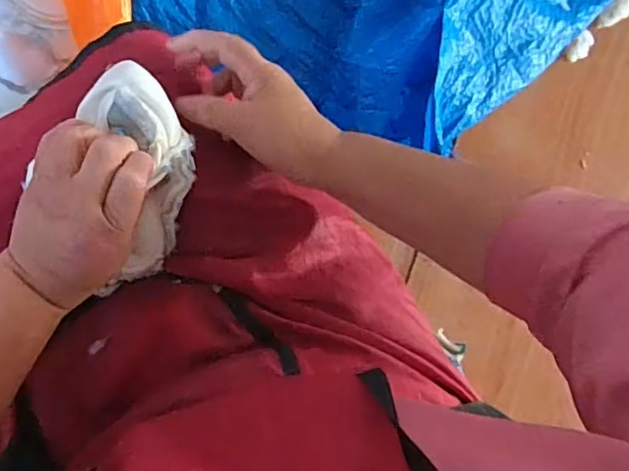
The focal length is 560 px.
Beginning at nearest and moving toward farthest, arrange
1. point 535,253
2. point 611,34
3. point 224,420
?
point 224,420 → point 535,253 → point 611,34

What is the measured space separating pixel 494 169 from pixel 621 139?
0.21m

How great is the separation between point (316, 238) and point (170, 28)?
0.52 meters

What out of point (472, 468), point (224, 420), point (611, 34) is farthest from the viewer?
point (611, 34)

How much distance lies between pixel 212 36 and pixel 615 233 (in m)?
0.28

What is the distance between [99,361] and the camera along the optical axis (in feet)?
1.37

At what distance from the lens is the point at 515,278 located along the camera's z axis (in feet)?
1.24

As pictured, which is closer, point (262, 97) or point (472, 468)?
point (472, 468)

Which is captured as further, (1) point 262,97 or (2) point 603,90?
(2) point 603,90

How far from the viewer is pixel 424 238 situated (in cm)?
40.0

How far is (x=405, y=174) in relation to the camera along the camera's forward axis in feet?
1.28

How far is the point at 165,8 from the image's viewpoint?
2.583ft

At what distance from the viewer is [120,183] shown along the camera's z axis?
334 mm

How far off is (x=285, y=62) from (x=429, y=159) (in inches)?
19.94

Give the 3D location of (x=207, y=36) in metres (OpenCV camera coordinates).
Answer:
(-0.079, -0.146, 0.388)

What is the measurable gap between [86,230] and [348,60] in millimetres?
593

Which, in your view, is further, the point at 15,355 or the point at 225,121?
the point at 225,121

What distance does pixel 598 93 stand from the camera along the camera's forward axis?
100.2cm

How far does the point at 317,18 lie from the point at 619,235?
627mm

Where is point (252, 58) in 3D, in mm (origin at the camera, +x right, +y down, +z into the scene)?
(-46, -128, 388)

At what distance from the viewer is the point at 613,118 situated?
101.2 cm

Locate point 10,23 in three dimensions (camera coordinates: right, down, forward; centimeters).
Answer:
(-34.3, -23.8, 56.2)

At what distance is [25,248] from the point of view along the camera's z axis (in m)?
0.35
